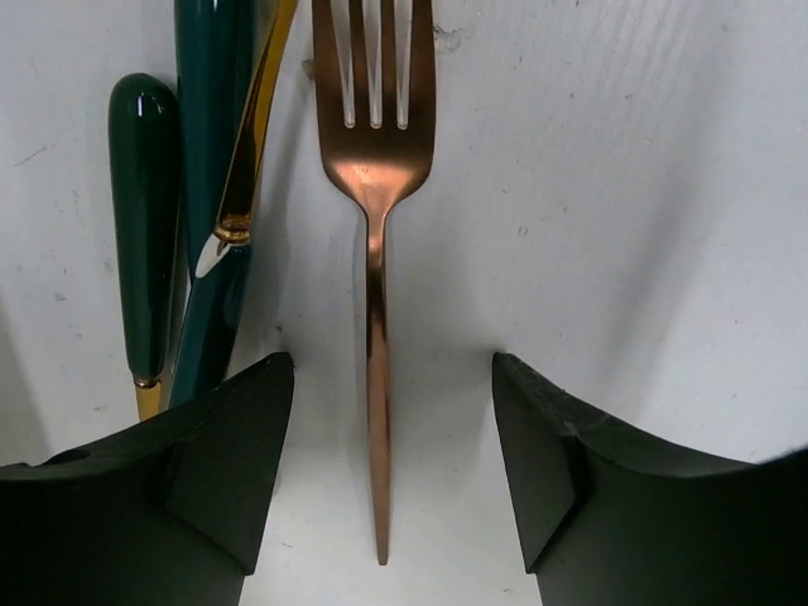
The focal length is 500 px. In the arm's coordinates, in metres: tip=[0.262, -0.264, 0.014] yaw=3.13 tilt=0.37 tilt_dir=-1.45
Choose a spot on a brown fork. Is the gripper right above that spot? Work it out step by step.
Brown fork: at (376, 163)
Spot straight below the gripper: (388, 363)
Offset right in the image ≈ -0.001 m
Offset up in the image ≈ 0.061 m
Image right, in the arm's axes = (cos(yaw), sin(yaw)) = (cos(3.13), sin(3.13)) = (-1.000, 0.012)
Image up, in the arm's axes = (-sin(yaw), cos(yaw)) = (-0.012, -1.000)
Move = offset right × image right + offset up × image up = -0.001 × (-1.000, 0.012) + 0.061 × (-0.012, -1.000) = (0.000, -0.061) m
Target = tip + move = (0.262, -0.264) + (0.000, -0.061) = (0.262, -0.325) m
Length of the move = √(0.000² + (-0.061)²) = 0.061 m
Lined up (within 0.02 m)? 0.061 ≥ 0.02, so no
